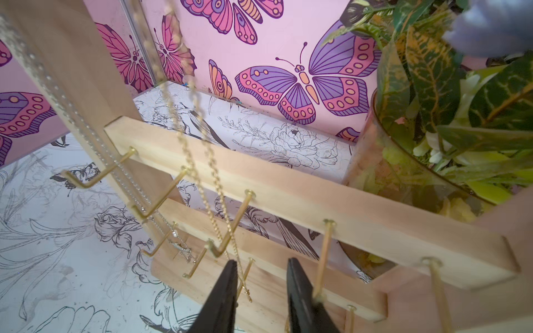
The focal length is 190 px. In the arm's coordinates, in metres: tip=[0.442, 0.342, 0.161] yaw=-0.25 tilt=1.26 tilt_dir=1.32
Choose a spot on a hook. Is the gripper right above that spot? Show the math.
Hook: pixel (217, 251)
Going straight down, the gripper lands at: (264, 319)
Offset right in the image ≈ -0.018 m
Offset up in the image ≈ -0.003 m
Image right, in the arm's axes = (cos(yaw), sin(yaw)) = (cos(-0.25), sin(-0.25)) = (0.969, -0.247)
Image up, in the arm's axes = (-sin(yaw), cos(yaw)) = (0.247, 0.969)
Move = offset right × image right + offset up × image up = -0.018 × (0.969, -0.247) + (-0.003) × (0.247, 0.969) = (-0.018, 0.002) m
New position = tip + move = (0.442, 0.342) + (-0.018, 0.002) = (0.424, 0.344) m
Length of the move = √((-0.018)² + 0.002²) = 0.018 m
Lined up (within 0.02 m)? 0.018 < 0.02, so yes
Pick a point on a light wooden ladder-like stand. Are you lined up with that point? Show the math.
Light wooden ladder-like stand: pixel (484, 251)
Going straight down, the gripper lands at: (264, 319)
Offset right in the image ≈ 0.078 m
Offset up in the image ≈ -0.005 m (measured parallel to the ground, though from here the point appears above the landing spot)
Image right, in the arm's axes = (cos(yaw), sin(yaw)) = (cos(-0.25), sin(-0.25)) = (0.969, -0.247)
Image up, in the arm's axes = (-sin(yaw), cos(yaw)) = (0.247, 0.969)
Move = offset right × image right + offset up × image up = 0.078 × (0.969, -0.247) + (-0.005) × (0.247, 0.969) = (0.074, -0.024) m
New position = tip + move = (0.442, 0.342) + (0.074, -0.024) = (0.516, 0.318) m
Length of the move = √(0.074² + (-0.024)²) = 0.078 m
Lined up (within 0.02 m)? 0.078 ≥ 0.02, so no
